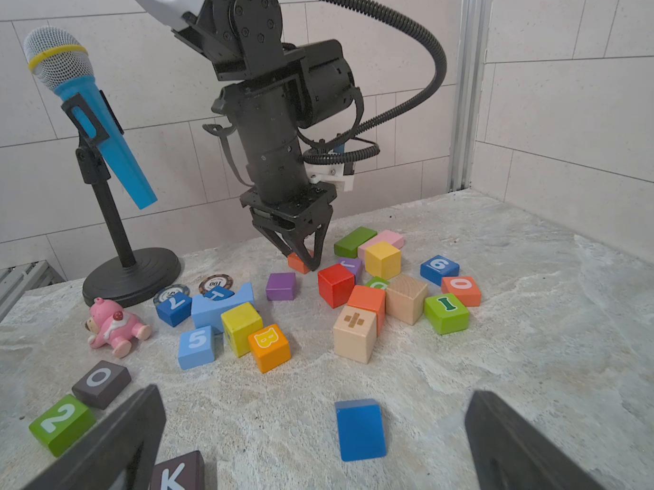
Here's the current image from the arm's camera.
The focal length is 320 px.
The toy microphone is fixed in place; which horizontal direction should the blue block @ x=359, y=431 be shifted to reach it?

left

Does the blue block @ x=359, y=431 come in wider than 16 millimeters? True or false?

true

What is the depth of the blue block @ x=359, y=431 relative to the toy microphone, as seen from the camera: farther or closer?

closer

